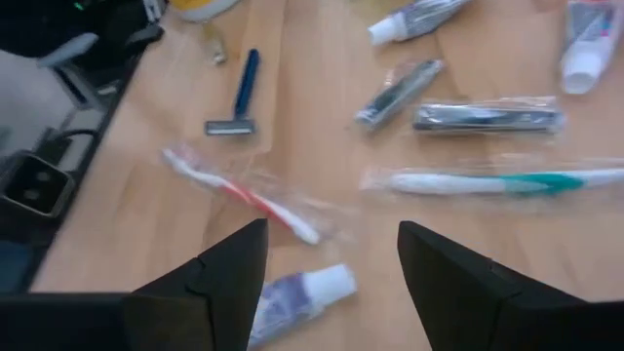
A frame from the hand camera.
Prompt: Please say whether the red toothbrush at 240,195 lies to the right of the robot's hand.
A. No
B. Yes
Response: A

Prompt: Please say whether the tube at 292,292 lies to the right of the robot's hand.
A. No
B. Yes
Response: A

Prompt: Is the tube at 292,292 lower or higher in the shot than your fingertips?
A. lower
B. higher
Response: A

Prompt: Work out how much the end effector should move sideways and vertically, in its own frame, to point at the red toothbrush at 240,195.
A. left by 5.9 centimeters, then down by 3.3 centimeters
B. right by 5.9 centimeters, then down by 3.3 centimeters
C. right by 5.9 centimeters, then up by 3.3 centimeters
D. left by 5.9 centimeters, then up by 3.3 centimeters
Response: A

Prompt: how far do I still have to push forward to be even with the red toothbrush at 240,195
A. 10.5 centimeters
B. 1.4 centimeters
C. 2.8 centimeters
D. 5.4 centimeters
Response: A

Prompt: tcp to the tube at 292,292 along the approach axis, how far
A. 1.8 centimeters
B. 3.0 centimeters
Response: B

